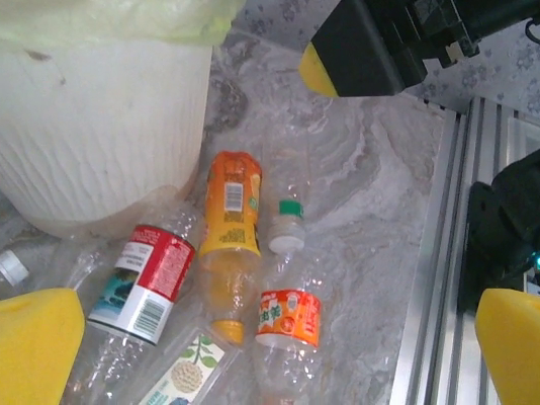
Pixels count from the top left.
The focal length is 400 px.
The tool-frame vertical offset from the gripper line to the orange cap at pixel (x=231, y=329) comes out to 8 in down.
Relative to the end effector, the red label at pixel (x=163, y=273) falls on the left.
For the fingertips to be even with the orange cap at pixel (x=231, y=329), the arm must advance 7 in.
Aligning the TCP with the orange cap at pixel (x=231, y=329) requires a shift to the left.
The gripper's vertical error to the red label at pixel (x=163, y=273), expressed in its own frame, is 7 in down.
